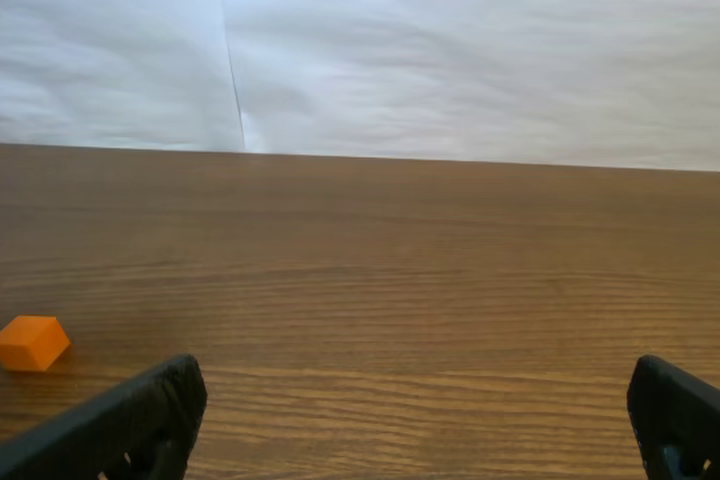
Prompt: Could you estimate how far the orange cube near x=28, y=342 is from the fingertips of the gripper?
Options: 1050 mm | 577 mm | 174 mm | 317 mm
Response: 317 mm

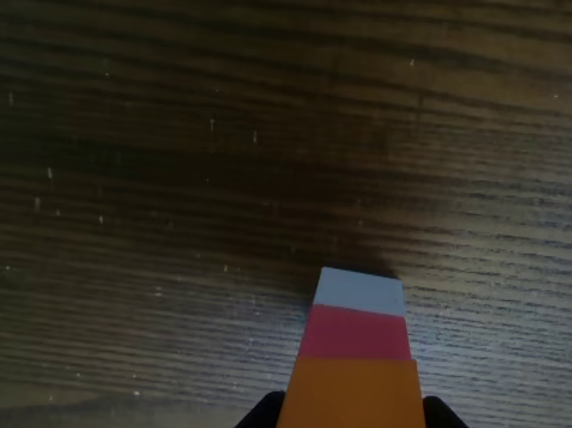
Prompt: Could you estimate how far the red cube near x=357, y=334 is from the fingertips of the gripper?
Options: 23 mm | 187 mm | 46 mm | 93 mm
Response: 23 mm

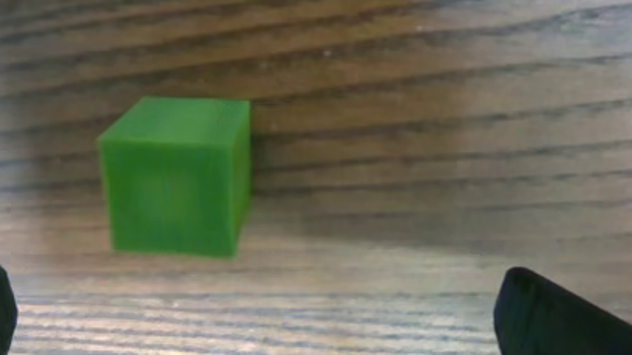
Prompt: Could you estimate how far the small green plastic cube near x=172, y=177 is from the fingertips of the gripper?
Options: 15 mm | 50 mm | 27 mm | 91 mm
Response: 27 mm

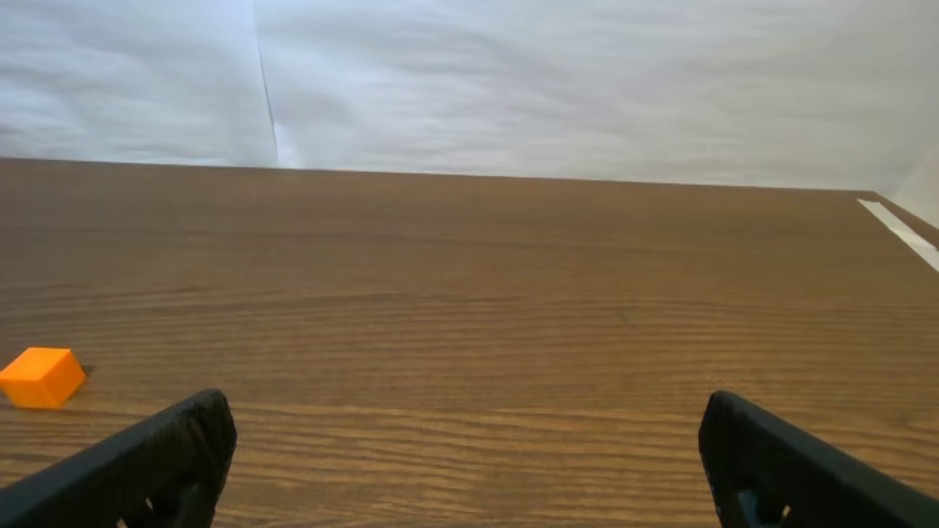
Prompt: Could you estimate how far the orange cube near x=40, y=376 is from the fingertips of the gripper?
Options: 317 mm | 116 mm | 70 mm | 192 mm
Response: 317 mm

